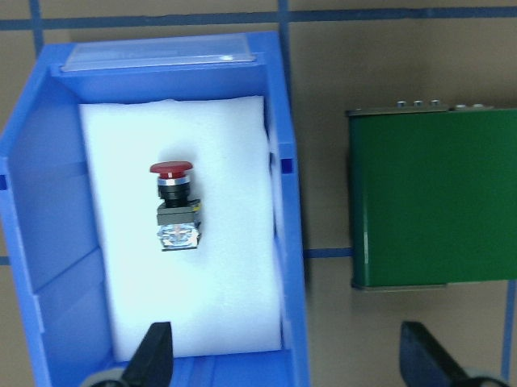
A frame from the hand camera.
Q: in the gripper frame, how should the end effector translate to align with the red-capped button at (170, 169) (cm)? left: 9.1 cm, up: 6.1 cm
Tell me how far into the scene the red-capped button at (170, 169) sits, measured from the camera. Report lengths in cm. 32.0 cm
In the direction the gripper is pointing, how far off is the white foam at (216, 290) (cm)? 20.5 cm
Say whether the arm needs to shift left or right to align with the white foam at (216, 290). left
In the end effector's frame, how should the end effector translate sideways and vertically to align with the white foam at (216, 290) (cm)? left: 5.8 cm, down: 6.1 cm
